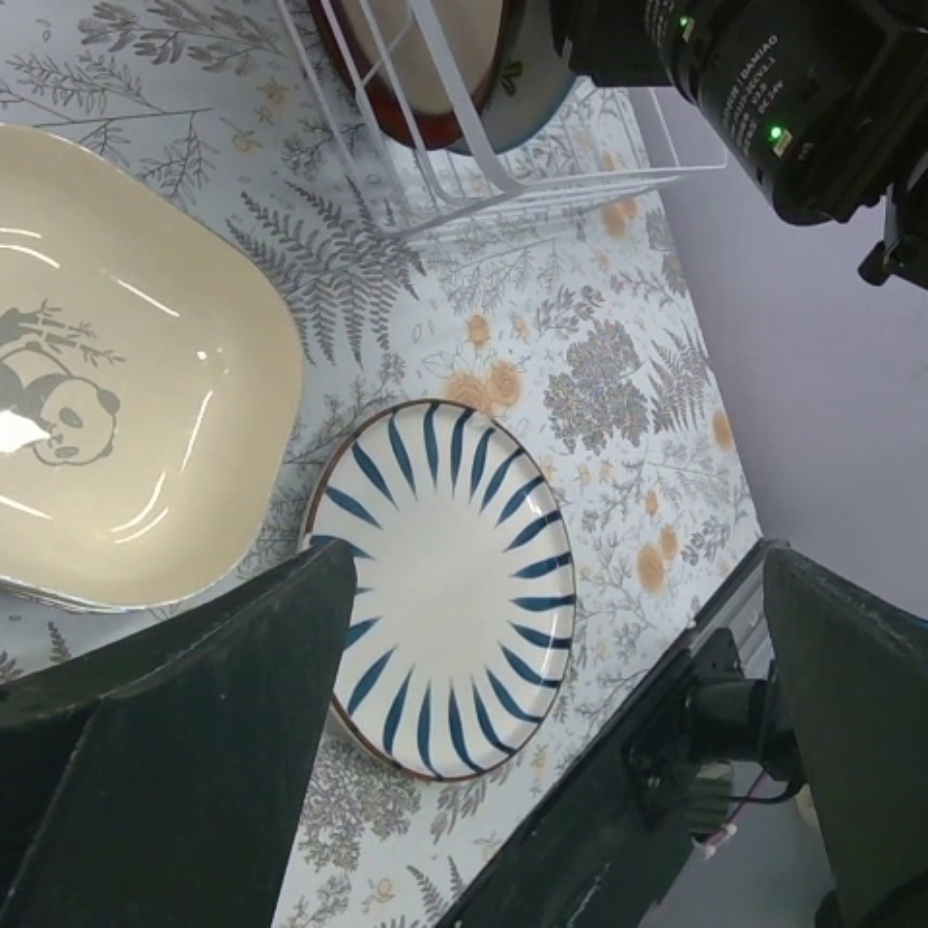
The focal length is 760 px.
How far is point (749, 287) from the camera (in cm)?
76.5
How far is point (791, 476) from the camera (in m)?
0.806
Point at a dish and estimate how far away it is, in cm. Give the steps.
Location: (124, 339)
Edges: (130, 178), (130, 608)
Size in pixels = 608 − 178 = 430 px
Actual size ≈ 15.0 cm
Distance from the camera = focal length × actual size ÷ size in pixels = 760 × 15.0 ÷ 430 = 26.5 cm
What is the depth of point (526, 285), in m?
0.542
